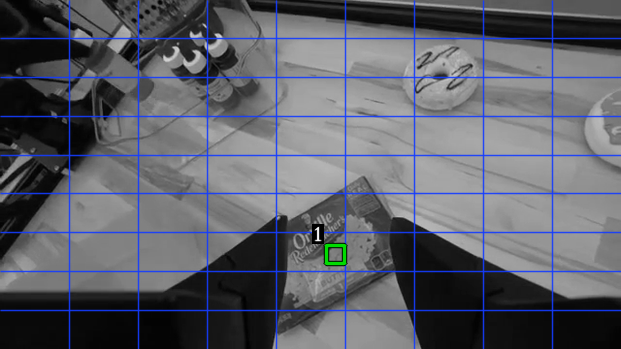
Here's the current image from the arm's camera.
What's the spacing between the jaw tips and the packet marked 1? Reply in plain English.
Distance is 0.235 metres.
